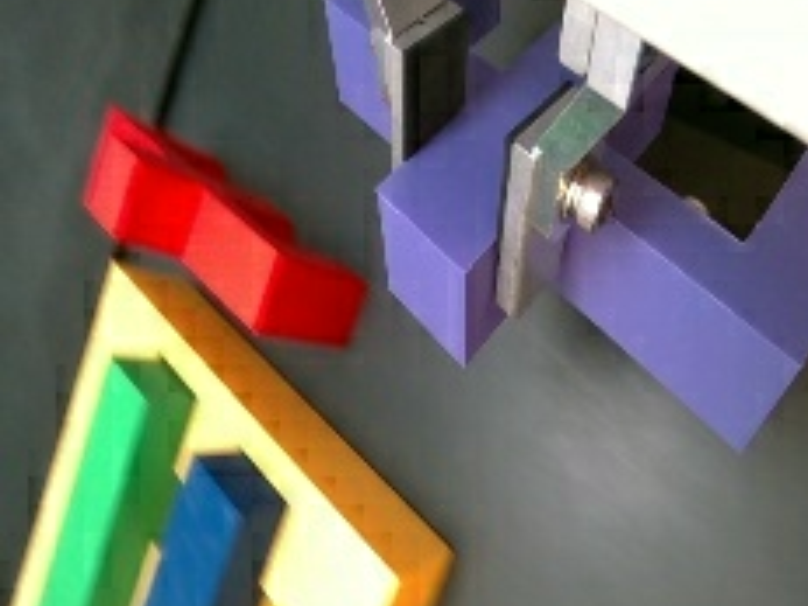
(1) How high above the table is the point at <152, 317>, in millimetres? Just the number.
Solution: 54
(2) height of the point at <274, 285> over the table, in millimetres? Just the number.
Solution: 64
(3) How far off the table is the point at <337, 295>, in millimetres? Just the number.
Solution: 22
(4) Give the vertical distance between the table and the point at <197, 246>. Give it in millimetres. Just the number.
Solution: 67
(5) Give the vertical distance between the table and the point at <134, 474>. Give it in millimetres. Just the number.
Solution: 76
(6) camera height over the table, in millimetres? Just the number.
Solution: 246
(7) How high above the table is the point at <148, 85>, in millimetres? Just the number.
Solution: 16
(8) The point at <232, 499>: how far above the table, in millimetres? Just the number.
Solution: 78
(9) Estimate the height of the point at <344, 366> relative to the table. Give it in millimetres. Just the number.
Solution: 0
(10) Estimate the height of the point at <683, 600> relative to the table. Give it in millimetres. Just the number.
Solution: 0
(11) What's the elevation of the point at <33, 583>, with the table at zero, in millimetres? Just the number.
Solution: 55
